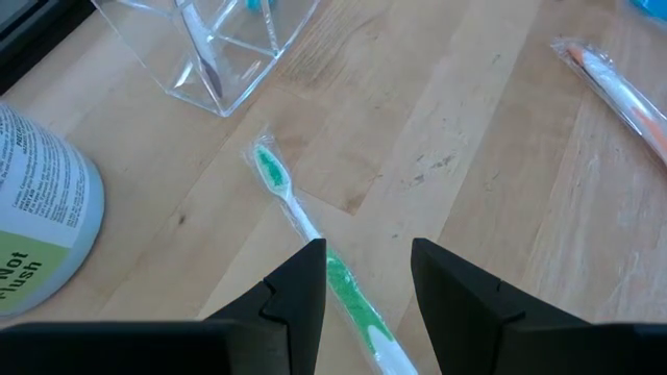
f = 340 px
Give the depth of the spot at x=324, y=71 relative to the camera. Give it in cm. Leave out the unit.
22.6
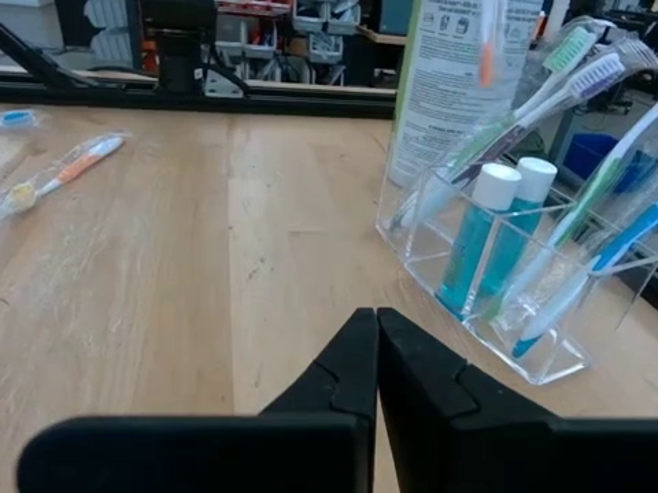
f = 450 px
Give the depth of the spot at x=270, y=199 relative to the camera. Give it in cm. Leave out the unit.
40.5
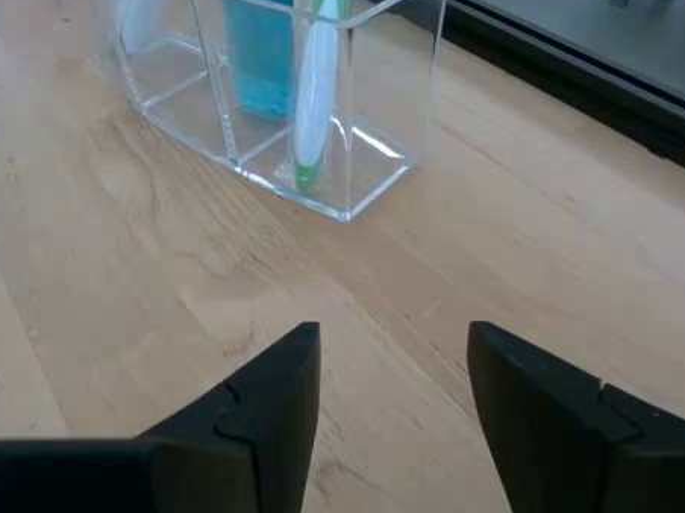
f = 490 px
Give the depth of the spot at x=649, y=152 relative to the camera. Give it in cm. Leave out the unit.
22.2
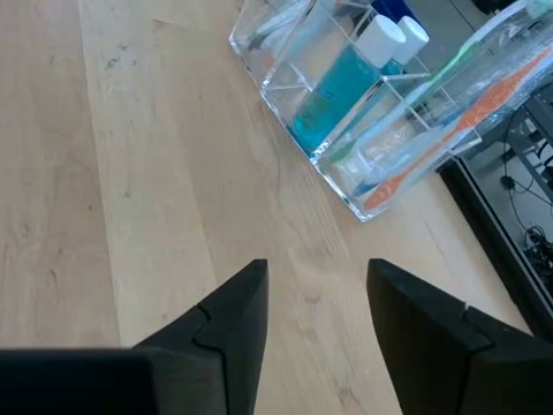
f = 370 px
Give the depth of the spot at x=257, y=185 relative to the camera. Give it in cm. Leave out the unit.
23.2
